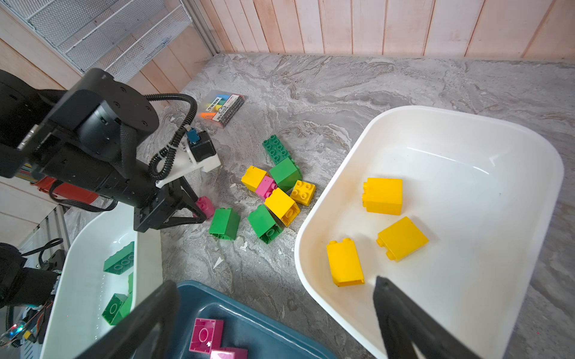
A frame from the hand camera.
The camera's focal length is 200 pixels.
> Which direction, right or left, gets the pink lego located at (206, 335) over to the yellow lego located at (346, 271)? Format: JSON
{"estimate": "right"}
> Up or down: where is the pink lego located at (206, 335) in the image relative to the yellow lego located at (346, 271)? Format: JSON
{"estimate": "down"}
> In the image, is the pink lego located at (206, 335) up or down from the dark green oblong lego located at (264, 225)? Format: JSON
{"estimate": "down"}
> Horizontally in the photo, is the path from the yellow lego located at (346, 271) to the dark teal plastic tub located at (252, 332) to the right or to the left? Format: JSON
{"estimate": "left"}
> If the gripper moves 0.1 m straight forward, do its fingertips undershoot the position level with the dark teal plastic tub located at (252, 332)? Format: JSON
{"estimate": false}
> Is your hand currently to the left of the dark green oblong lego located at (264, 225)? Format: JSON
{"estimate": false}
> When the dark green oblong lego located at (264, 225) is moved to the dark teal plastic tub located at (252, 332), is the motion up or down in the image? Format: JSON
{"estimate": "down"}
